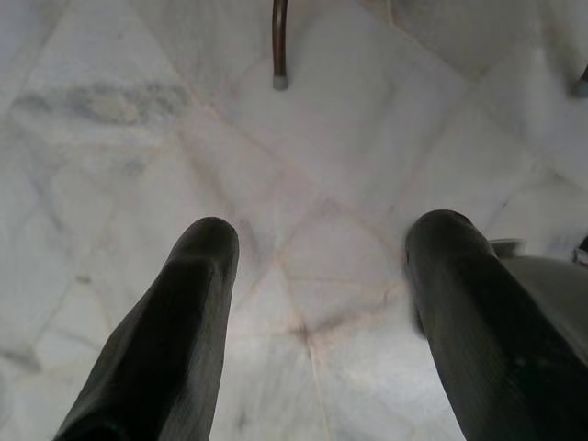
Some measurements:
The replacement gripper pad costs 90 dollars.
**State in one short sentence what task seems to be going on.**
The gripper is held open above the floor, but the exact task isn't clear.

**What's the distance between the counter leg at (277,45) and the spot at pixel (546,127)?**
Approximately 424 mm.

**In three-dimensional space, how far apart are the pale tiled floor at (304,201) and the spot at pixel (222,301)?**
Approximately 553 mm.

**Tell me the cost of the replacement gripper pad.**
90 dollars

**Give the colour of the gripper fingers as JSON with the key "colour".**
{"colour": "black"}

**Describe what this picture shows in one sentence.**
Two dark gripper fingers reach over a pale, veined stone-like floor, with a thin metal leg at the top and a rounded greyish object partly hidden on the right.

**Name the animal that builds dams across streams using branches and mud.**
The beaver

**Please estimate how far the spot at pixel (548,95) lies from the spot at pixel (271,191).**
Approximately 452 mm.

